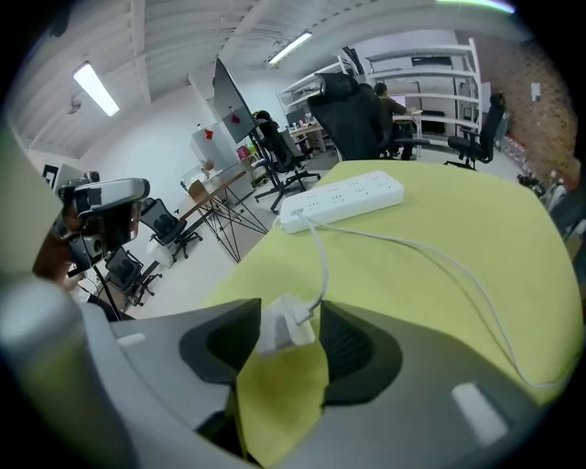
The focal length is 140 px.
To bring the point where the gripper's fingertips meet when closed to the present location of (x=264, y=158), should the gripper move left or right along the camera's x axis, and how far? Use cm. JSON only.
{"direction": "left", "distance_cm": 35.1}

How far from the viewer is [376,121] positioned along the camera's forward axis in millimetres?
1055

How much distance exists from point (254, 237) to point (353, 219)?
1.486m

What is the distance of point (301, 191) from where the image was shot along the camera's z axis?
1.954m

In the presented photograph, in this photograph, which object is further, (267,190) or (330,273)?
(267,190)

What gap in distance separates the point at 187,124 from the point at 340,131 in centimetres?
296.2

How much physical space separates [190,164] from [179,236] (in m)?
1.394

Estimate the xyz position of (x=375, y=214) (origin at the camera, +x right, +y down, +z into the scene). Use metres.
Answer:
(0.133, -0.028, 0.201)

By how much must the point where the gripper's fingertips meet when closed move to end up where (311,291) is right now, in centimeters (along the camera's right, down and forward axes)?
(3.0, 1.9, 5.0)

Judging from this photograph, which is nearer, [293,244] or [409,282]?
[409,282]

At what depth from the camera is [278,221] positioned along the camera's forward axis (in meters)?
0.273

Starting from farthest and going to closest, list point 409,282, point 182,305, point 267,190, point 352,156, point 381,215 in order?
point 267,190 → point 182,305 → point 352,156 → point 381,215 → point 409,282

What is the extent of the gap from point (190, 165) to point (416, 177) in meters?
3.165

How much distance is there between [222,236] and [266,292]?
1.980 meters

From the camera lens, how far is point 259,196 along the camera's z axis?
7.386ft

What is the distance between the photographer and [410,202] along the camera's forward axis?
0.622 ft

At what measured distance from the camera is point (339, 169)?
38.3 cm

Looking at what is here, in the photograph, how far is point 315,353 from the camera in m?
0.108

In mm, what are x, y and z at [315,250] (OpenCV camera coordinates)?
(33, 27, 199)

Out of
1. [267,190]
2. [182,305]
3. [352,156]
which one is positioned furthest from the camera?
[267,190]

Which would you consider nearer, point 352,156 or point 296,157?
point 352,156

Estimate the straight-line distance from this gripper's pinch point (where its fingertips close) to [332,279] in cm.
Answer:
7.6

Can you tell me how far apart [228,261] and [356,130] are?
1643 millimetres

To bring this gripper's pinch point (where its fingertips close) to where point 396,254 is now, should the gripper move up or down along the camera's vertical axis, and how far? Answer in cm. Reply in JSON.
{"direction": "up", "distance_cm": 2.6}

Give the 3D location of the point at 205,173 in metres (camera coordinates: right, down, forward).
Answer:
(-1.270, -0.854, 1.729)

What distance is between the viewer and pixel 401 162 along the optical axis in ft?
0.956

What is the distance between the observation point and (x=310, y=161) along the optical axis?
2.859 metres
